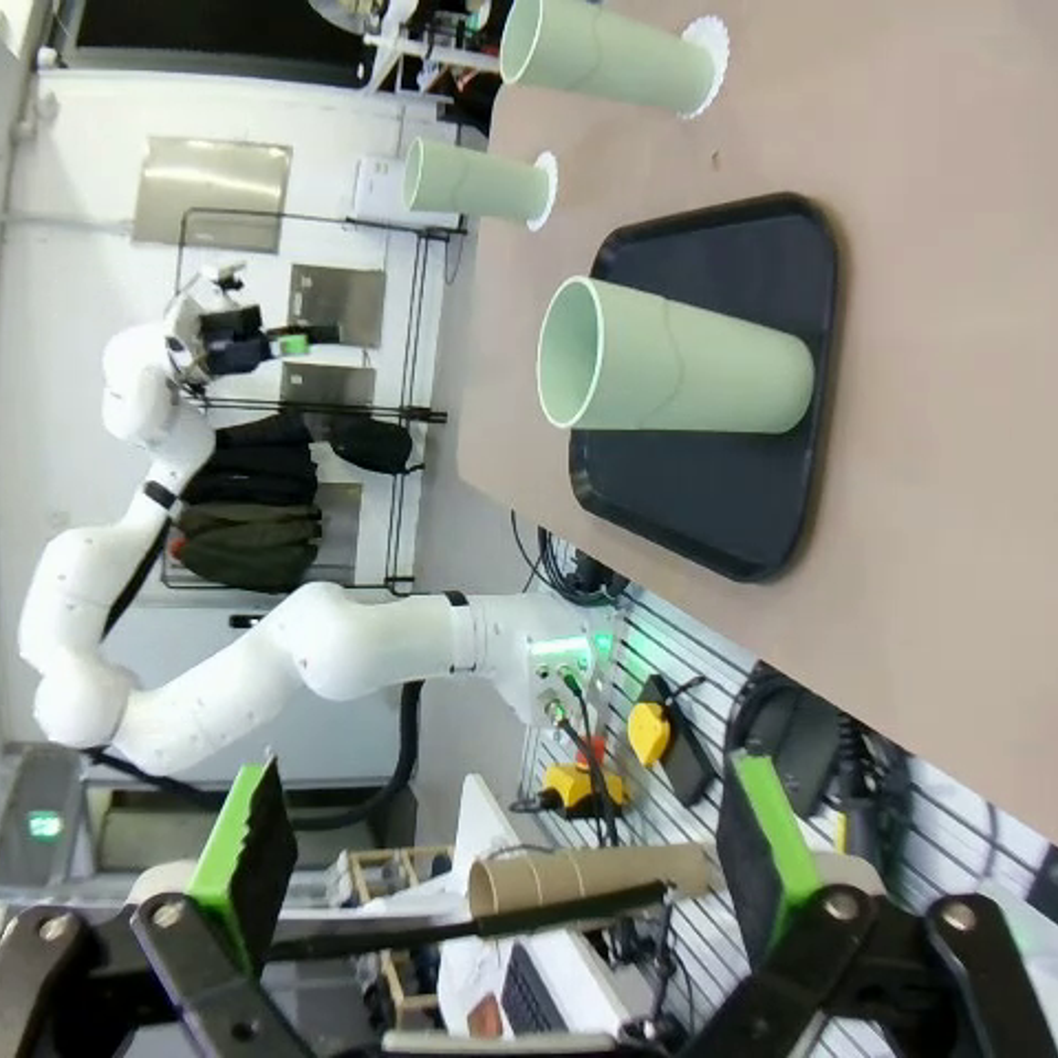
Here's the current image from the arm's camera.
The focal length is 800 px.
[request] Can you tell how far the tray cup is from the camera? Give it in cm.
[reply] 42.4
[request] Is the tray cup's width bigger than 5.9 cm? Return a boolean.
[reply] True
